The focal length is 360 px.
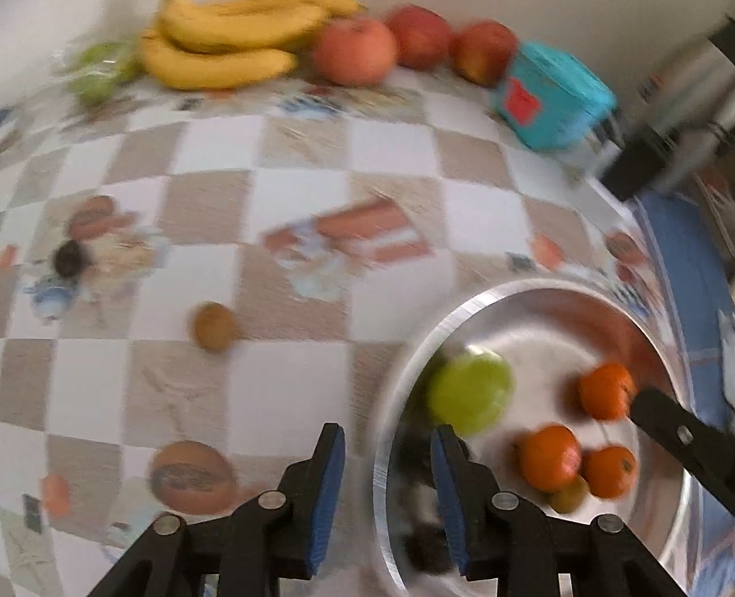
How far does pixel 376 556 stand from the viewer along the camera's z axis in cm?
12.4

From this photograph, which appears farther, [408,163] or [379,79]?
[379,79]

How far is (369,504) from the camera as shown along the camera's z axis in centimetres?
13.3

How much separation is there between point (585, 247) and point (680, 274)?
155 mm

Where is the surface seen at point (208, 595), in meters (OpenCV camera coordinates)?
(-0.089, 0.154, 0.125)

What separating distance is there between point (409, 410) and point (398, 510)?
5.0cm

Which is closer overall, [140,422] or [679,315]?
[140,422]

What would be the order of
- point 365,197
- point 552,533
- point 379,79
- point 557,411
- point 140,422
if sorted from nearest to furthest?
point 552,533
point 140,422
point 557,411
point 365,197
point 379,79

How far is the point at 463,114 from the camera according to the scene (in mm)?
293

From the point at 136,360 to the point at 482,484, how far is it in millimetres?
191

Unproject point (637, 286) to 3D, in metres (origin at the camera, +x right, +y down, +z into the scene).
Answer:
(0.235, -0.018, 0.246)

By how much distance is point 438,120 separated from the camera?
281mm

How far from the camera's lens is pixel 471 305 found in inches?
6.96

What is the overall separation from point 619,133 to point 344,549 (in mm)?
497

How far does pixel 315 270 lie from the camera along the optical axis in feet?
0.68

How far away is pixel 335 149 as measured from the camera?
0.815ft

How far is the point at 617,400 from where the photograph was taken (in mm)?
169

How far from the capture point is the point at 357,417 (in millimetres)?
179

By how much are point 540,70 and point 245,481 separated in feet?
1.18

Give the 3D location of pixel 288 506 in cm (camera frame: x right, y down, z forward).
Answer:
(-1.9, 4.8, 7.1)

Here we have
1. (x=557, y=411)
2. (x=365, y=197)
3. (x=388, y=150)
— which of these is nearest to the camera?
(x=557, y=411)

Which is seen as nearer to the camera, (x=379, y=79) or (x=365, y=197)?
(x=365, y=197)

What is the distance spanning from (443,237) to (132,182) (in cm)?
23.5
